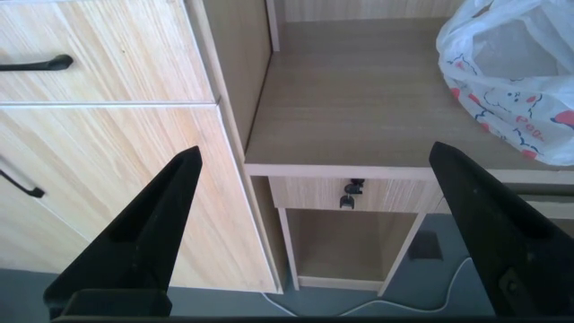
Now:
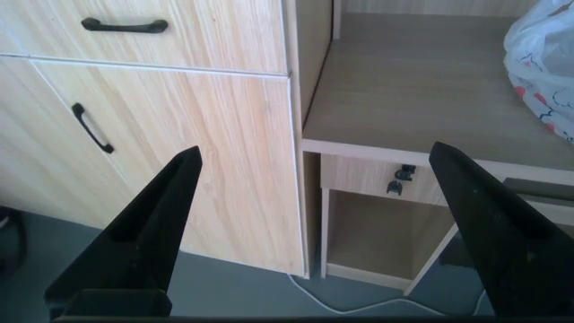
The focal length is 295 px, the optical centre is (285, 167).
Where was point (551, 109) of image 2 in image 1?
[484, 109]
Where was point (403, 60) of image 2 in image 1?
[344, 69]
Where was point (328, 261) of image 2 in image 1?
[299, 274]
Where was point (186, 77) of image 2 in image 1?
[107, 112]
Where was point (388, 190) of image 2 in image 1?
[341, 204]
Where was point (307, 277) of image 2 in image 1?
[280, 292]
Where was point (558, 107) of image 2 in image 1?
[490, 106]
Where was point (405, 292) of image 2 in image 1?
[379, 293]
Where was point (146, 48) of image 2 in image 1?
[54, 85]
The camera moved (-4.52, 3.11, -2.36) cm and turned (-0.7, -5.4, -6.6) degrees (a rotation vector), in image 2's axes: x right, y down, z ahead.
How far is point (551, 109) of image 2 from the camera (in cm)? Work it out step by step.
Same point in image 1: (484, 109)
Lens distortion: small
Without the rotation = (484, 109) rotated by (0.7, 5.4, 6.6) degrees = (534, 128)
Parallax in y = 128 − 109 = 19 px
Pixels from centre = 128 − 167 = -39 px
Depth = (focal length × move down − pixels from centre × move ahead) / parallax = (295 × 3.11 − (-39) × (-2.36)) / 19 = (917.45 − 92.04) / 19 = 825.41 / 19 = 43.4 cm
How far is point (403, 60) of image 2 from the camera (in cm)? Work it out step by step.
Same point in image 1: (344, 69)
Lens distortion: small
Without the rotation = (344, 69) rotated by (0.7, 5.4, 6.6) degrees = (385, 72)
Parallax in x = 385 − 403 = -18 px
Pixels from centre = 385 − 285 = 100 px
Depth = (focal length × move right − pixels from centre × move ahead) / parallax = (295 × (-4.52) − 100 × (-2.36)) / (-18) = (-1333.4 − (-236)) / (-18) = -1097.4 / (-18) = 61.0 cm
